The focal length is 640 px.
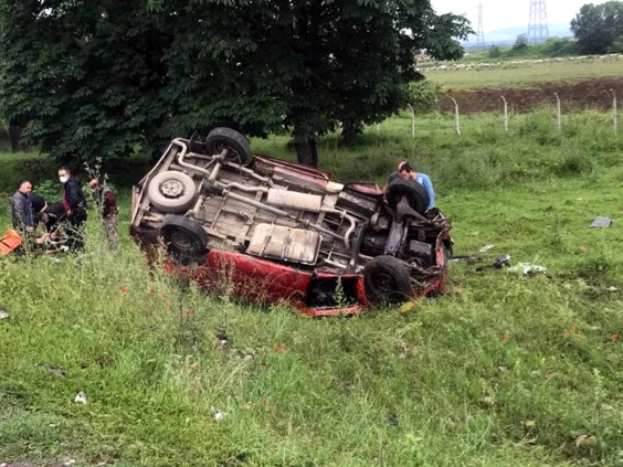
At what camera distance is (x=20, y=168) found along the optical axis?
1778 centimetres

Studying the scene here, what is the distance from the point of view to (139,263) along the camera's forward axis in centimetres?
631

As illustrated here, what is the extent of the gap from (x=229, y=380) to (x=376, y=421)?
107cm

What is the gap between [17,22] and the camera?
1599 cm

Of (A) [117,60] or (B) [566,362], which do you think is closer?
(B) [566,362]

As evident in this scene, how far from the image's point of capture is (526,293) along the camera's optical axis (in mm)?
7057

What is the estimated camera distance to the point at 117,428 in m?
3.61

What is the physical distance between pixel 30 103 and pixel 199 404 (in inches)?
535

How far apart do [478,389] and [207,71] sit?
10210 millimetres

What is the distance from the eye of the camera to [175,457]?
334 centimetres

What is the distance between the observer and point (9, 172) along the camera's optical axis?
17590mm

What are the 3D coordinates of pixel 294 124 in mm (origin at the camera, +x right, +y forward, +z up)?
(-367, 13709, 2338)

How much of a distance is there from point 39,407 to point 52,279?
238 cm

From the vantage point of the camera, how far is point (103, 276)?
5.93 meters

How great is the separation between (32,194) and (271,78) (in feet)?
17.5

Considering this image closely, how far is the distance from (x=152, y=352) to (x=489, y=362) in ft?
9.48

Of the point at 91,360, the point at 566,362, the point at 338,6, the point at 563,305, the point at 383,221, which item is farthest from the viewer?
the point at 338,6

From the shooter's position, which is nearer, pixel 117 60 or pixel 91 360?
pixel 91 360

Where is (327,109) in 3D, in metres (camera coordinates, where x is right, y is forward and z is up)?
(0.35, 14.05, 2.71)

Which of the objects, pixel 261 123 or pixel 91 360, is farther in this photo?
pixel 261 123

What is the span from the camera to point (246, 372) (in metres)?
4.65

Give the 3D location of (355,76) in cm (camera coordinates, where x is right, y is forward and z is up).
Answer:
(92, 1357, 332)

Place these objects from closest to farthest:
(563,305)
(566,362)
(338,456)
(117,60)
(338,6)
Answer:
(338,456)
(566,362)
(563,305)
(338,6)
(117,60)
